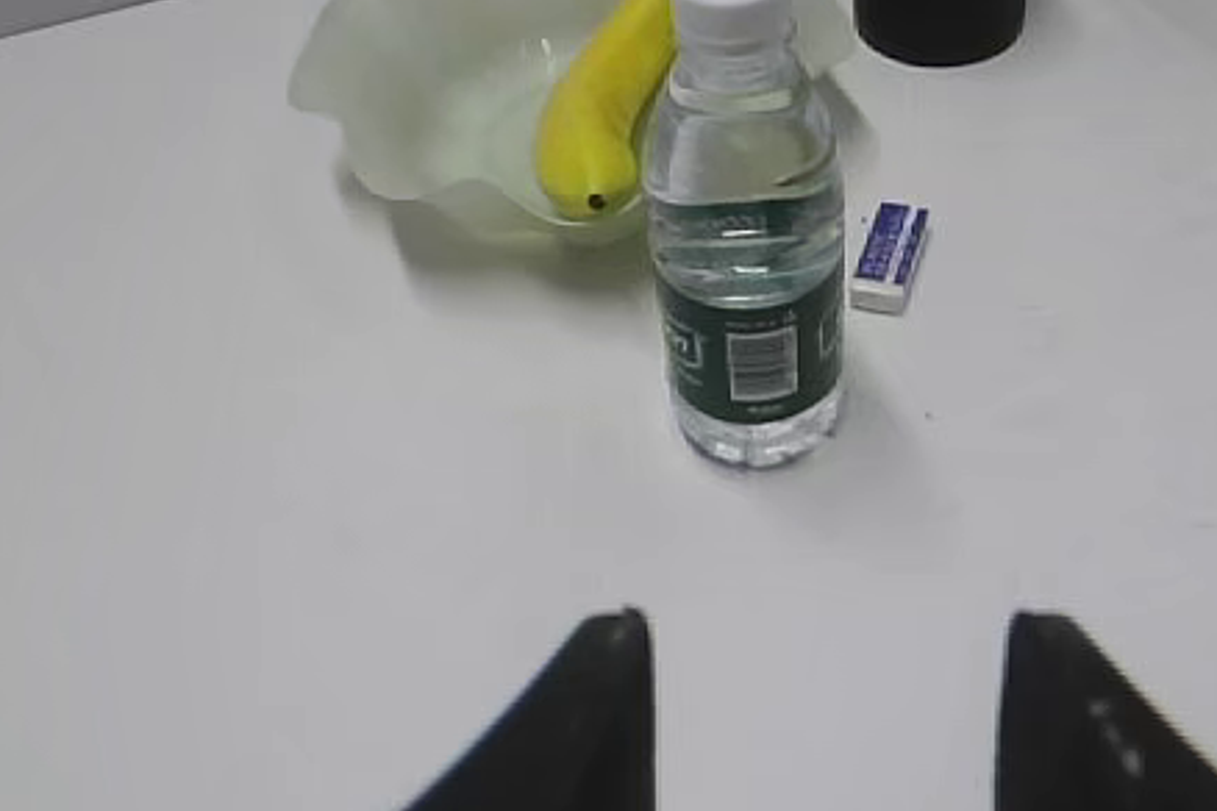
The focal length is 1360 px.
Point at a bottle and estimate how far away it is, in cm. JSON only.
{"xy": [740, 145], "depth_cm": 35.5}
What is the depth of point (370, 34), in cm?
56.3
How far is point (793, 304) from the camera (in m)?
0.388
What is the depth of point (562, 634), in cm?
40.6
